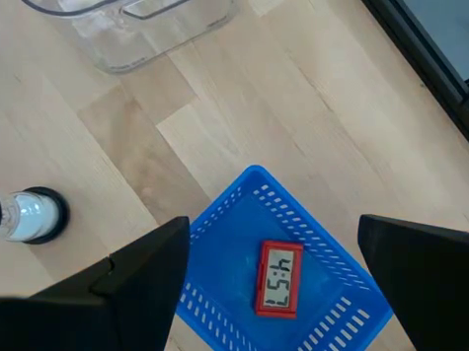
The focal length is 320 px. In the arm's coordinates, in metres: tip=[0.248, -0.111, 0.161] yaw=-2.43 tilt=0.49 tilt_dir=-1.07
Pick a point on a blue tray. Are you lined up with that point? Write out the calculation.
Blue tray: at (229, 197)
Going straight down, the gripper lands at: (238, 222)
Error right in the image ≈ -0.011 m
Error up in the image ≈ 0.020 m
Image right, in the arm's axes = (cos(yaw), sin(yaw)) = (cos(-2.43), sin(-2.43)) = (-0.757, -0.653)
Image up, in the arm's axes = (-sin(yaw), cos(yaw)) = (0.653, -0.757)
Move = error right × image right + error up × image up = -0.011 × (-0.757, -0.653) + 0.020 × (0.653, -0.757) = (0.021, -0.008) m
Target = tip + move = (0.248, -0.111) + (0.021, -0.008) = (0.269, -0.119) m
Length of the move = √(0.021² + (-0.008)²) = 0.022 m
Lined up (within 0.02 m)? 0.022 ≥ 0.02, so no
